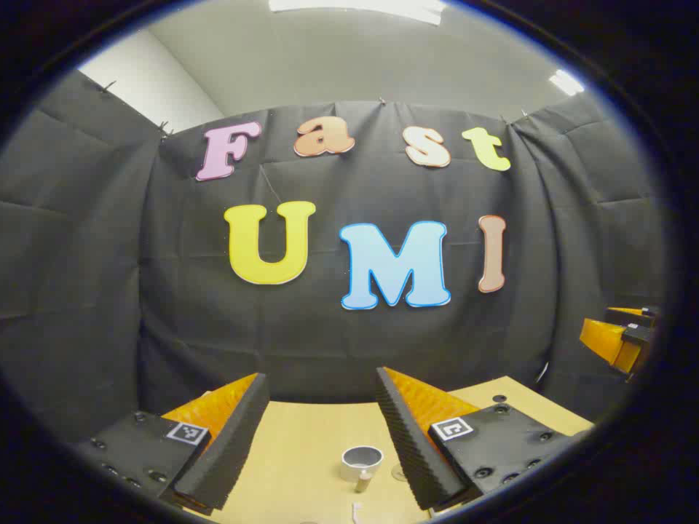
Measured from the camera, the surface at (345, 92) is 58 in away.
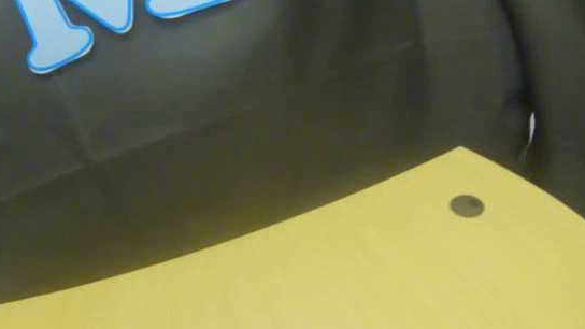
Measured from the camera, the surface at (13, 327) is 14 in away.
